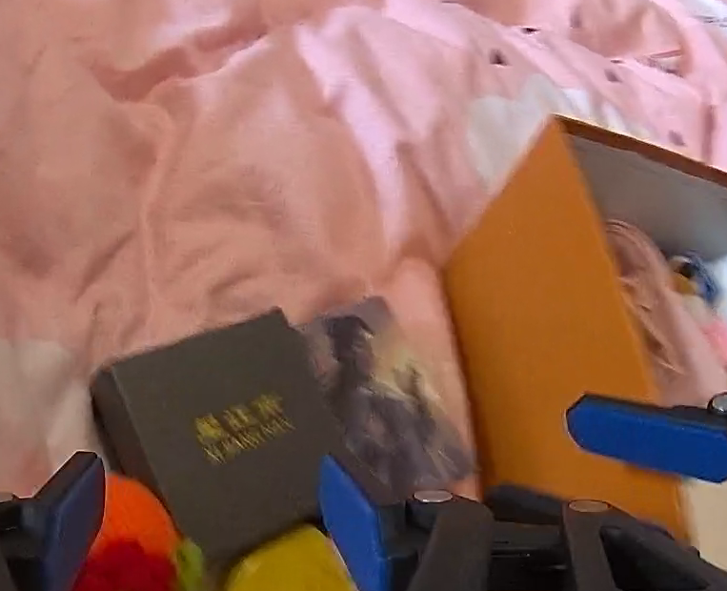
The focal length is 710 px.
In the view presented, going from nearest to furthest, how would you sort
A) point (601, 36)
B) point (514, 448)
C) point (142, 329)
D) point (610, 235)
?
point (142, 329) < point (514, 448) < point (610, 235) < point (601, 36)

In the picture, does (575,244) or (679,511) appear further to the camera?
(575,244)

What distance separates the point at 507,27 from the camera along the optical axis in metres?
0.522

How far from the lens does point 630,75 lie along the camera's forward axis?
0.527 m

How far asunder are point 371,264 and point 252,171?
7.2cm

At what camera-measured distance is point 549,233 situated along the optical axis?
289mm

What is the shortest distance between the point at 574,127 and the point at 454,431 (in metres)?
0.142

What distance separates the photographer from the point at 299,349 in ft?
0.861

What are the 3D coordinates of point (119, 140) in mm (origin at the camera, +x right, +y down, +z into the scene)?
(-99, -65, 277)

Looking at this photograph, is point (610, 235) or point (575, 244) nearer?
point (575, 244)

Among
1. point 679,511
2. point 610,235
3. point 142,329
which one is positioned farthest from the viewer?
point 610,235

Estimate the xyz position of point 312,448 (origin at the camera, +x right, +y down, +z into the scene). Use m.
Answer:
(-0.018, 0.055, 0.251)

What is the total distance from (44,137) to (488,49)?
0.942 feet

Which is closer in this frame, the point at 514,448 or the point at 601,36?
the point at 514,448

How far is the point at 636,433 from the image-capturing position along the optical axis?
187 millimetres

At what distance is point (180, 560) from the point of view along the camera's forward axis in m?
0.195

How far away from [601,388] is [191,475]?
0.478 ft

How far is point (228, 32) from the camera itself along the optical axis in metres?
0.341

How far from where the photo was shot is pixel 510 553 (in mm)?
94

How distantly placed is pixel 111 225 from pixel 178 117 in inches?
2.85

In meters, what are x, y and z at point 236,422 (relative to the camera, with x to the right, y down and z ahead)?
(-0.042, 0.043, 0.237)

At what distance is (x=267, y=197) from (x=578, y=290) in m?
0.137

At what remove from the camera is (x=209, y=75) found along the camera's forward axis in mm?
318
